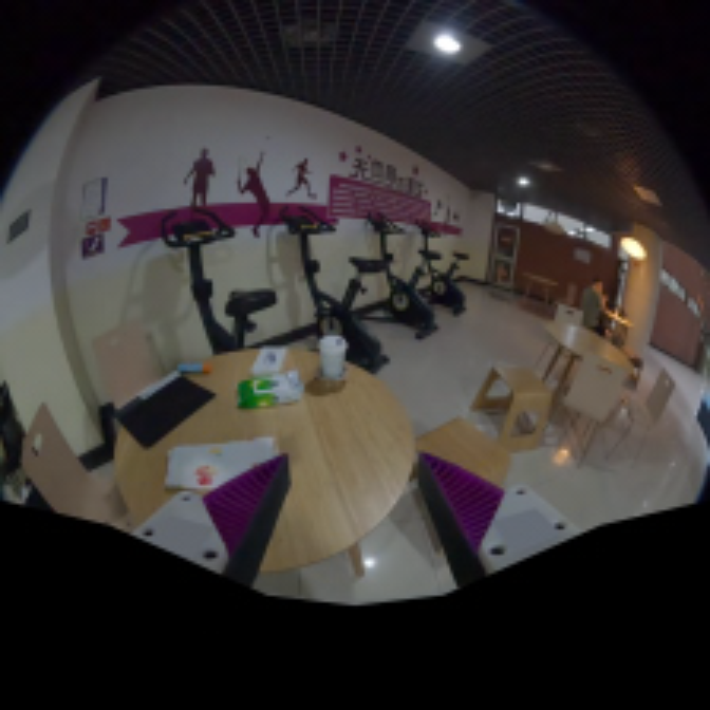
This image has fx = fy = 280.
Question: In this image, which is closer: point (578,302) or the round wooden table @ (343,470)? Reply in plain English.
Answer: The round wooden table @ (343,470).

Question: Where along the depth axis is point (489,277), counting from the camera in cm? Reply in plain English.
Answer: 695 centimeters or so.

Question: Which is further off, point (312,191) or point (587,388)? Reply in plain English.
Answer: That's point (312,191).

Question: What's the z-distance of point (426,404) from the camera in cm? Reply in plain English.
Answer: 229 centimeters.

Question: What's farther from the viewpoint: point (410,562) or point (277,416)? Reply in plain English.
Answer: Probably point (410,562).

